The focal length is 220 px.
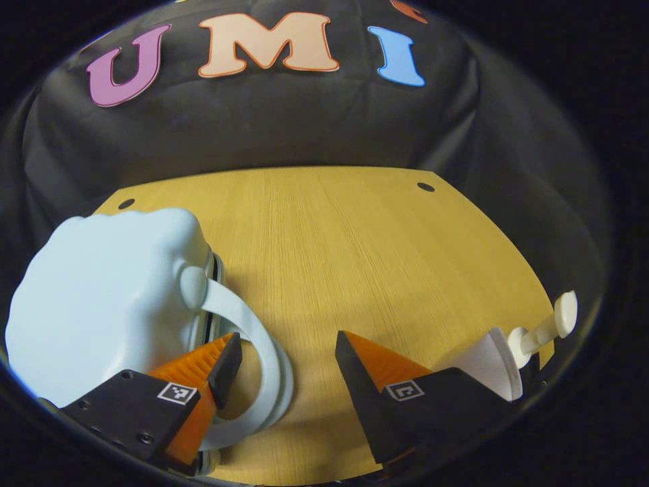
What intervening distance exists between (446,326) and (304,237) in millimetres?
272

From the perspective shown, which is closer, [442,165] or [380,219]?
[380,219]

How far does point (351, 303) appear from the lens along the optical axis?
26.7 cm

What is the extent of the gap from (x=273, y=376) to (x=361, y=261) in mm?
232

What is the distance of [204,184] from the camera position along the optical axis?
48.3cm

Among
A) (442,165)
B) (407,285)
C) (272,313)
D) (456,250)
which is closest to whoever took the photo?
(272,313)

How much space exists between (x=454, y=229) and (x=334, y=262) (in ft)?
0.996

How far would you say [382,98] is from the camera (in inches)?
18.04

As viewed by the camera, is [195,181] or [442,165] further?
[442,165]

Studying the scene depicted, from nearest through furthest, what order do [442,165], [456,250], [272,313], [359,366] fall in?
[359,366], [272,313], [456,250], [442,165]

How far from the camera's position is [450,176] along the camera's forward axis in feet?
2.186

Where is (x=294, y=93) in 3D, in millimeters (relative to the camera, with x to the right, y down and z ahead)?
(-51, -421, 412)

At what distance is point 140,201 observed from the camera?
16.30 inches

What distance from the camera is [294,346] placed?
0.703 feet

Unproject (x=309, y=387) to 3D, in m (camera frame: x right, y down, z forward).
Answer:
(-0.007, 0.168, 0.178)

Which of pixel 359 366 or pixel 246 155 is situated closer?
pixel 359 366

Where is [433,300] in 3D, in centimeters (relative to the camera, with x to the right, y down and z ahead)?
(16.2, 9.1, 27.8)

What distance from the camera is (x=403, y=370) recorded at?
0.297 feet

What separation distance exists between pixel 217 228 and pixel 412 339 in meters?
0.370

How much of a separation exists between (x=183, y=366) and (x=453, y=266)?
399 mm

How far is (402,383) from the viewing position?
73 millimetres

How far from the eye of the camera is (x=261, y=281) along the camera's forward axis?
28.0 centimetres

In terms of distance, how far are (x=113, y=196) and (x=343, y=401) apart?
0.840 m
